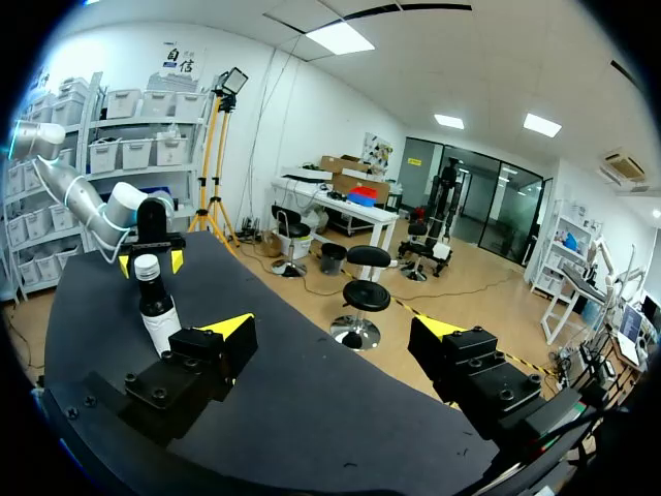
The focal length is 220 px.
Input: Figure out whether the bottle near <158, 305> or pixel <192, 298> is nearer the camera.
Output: The bottle near <158, 305>.
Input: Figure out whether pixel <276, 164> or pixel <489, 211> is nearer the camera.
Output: Pixel <276, 164>.
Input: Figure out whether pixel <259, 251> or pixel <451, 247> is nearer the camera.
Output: Pixel <259, 251>.
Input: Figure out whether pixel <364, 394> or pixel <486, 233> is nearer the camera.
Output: Pixel <364, 394>.
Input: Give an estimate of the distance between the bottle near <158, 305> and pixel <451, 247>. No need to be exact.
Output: 4.5 m.
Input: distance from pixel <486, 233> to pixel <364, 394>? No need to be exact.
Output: 5.1 m.
